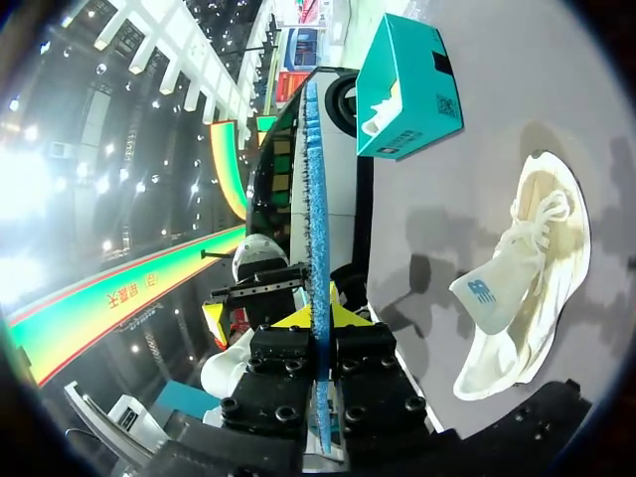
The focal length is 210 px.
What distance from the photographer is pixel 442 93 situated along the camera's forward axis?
0.960 feet

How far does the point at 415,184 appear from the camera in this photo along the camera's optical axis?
20.98 inches

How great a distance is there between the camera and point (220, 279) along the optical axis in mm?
6434

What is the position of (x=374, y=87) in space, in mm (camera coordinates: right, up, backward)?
(189, 514, -631)

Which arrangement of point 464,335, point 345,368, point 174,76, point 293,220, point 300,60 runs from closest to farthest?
point 345,368 < point 464,335 < point 293,220 < point 174,76 < point 300,60

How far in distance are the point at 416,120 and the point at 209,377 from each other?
70.8cm

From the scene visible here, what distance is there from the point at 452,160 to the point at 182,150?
22.388 ft

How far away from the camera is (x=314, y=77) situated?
7.884 feet

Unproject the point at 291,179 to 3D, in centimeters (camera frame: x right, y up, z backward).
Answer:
(-38.5, 61.8, -257.6)

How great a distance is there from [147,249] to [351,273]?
530.9cm

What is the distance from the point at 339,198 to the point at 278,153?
3.134 feet

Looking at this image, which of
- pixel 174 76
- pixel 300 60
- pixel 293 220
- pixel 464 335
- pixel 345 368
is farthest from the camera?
pixel 300 60

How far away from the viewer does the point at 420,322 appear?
1.518 feet

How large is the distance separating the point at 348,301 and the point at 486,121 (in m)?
2.616

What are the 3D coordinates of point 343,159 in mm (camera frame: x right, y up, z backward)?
(259, 860, -2517)

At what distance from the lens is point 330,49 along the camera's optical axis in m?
4.443

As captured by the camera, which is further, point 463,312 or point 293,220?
point 293,220

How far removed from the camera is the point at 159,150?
13.917ft

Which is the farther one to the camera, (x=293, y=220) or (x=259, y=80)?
(x=259, y=80)

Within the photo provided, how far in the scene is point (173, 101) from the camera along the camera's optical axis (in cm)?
420.8

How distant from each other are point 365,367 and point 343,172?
258.1cm

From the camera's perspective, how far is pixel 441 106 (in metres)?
0.297
